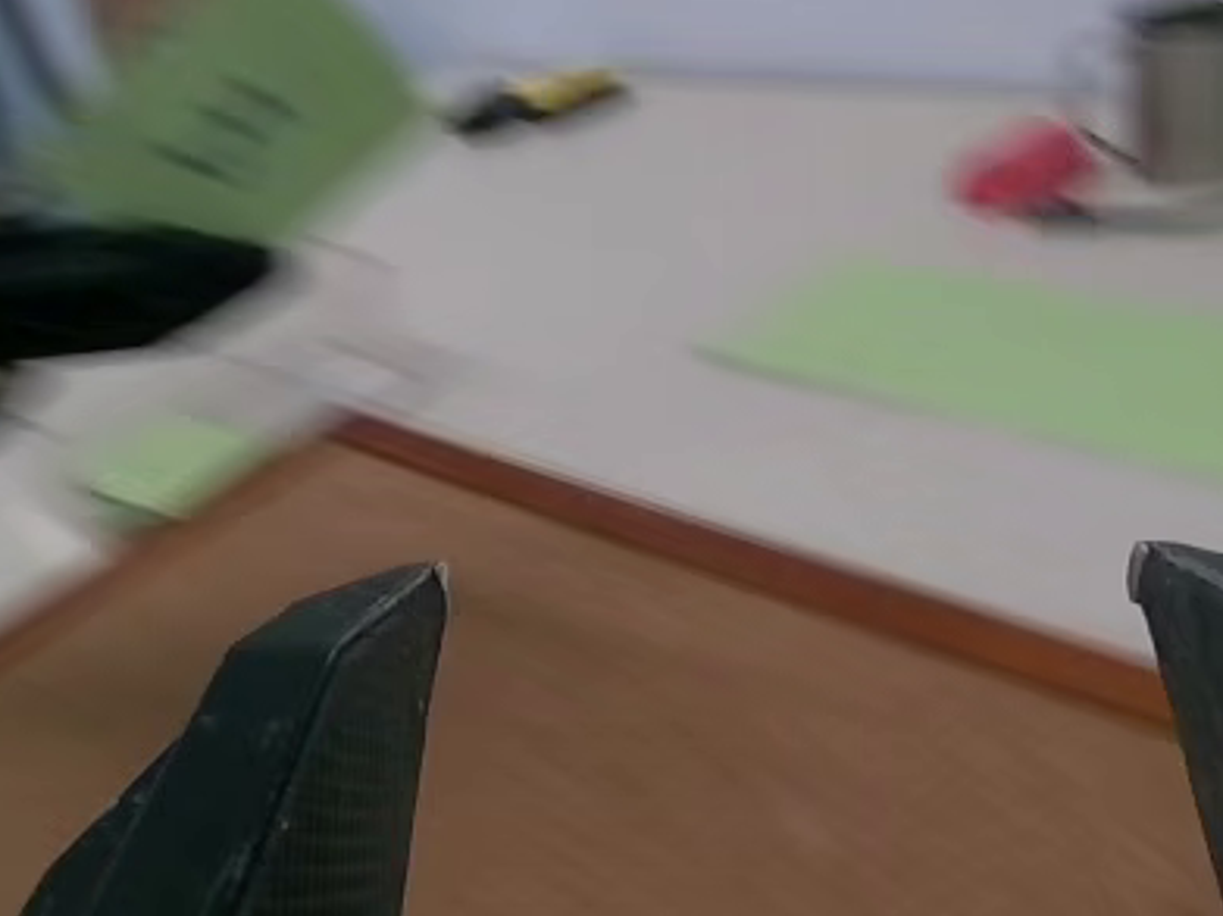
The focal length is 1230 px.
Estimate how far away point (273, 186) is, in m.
0.27
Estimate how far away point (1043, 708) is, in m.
0.29
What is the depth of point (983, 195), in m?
0.56
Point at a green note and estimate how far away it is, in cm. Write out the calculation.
Position in the image: (264, 92)
Edge pixels: (144, 216), (352, 9)
Apparent span = √((352 - 144)² + (216 - 9)²) = 293 px
True span ≈ 6.4 cm
Distance from the camera = focal length × true span / apparent span = 1230 × 6.4 / 293 = 26.9 cm
